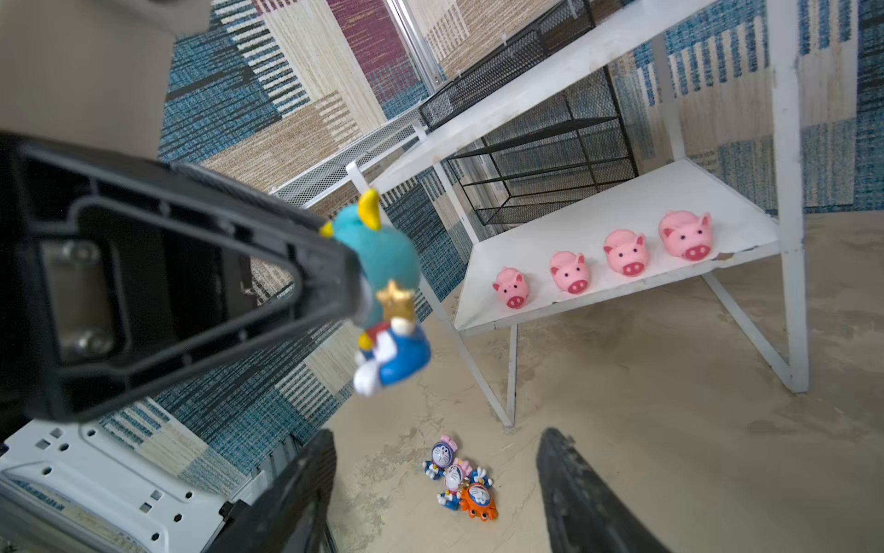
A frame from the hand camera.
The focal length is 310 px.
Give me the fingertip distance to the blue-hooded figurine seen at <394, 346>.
about 1.4 inches
